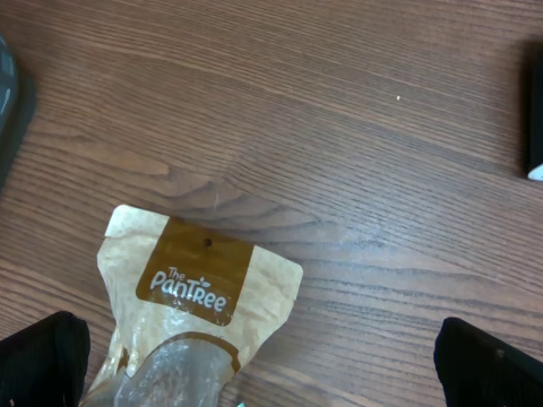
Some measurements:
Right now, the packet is 16.3 cm from the gripper tips.
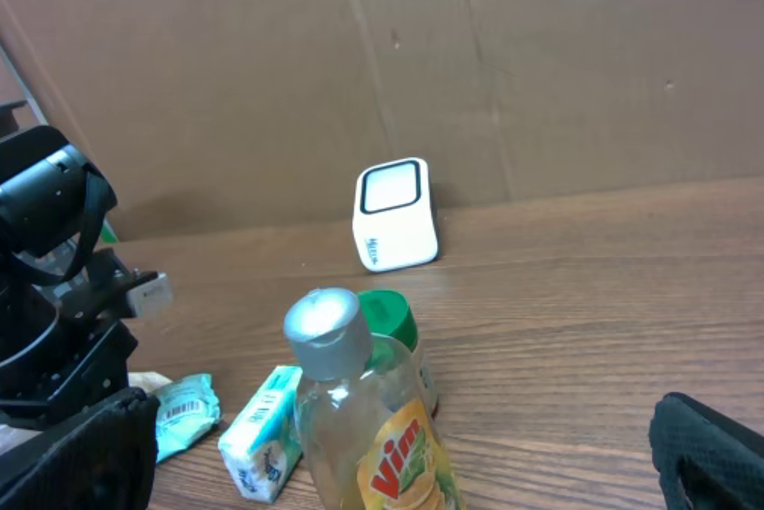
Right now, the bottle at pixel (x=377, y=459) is 11.7 cm from the gripper tips.
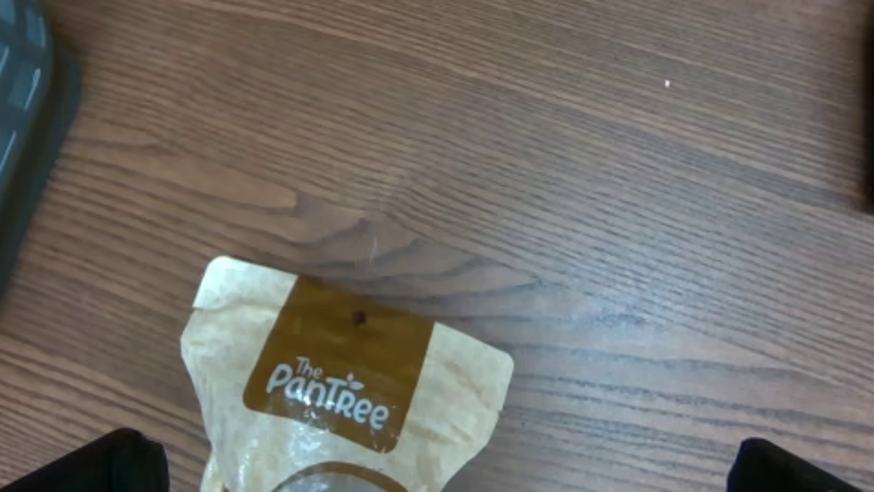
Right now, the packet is 16.3 cm from the gripper tips.
